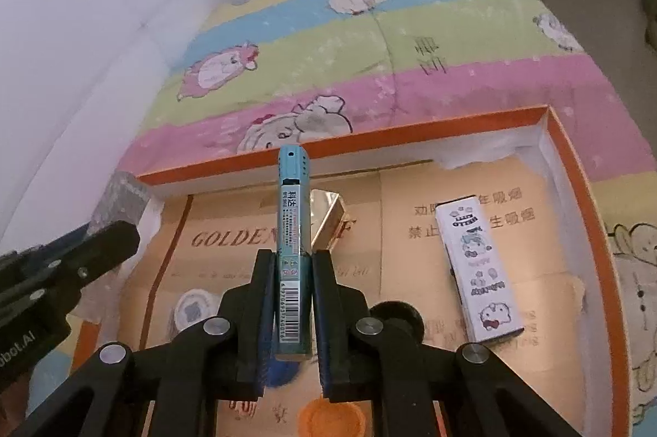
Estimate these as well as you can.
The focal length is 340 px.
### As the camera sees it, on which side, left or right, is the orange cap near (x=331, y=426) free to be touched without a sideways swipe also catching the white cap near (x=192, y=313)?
right

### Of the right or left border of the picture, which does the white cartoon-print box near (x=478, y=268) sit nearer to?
right

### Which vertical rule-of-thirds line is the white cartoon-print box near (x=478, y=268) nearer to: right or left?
right

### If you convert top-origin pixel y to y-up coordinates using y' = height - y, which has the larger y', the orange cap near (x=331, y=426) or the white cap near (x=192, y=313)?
the white cap

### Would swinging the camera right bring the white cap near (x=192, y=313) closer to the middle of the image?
no

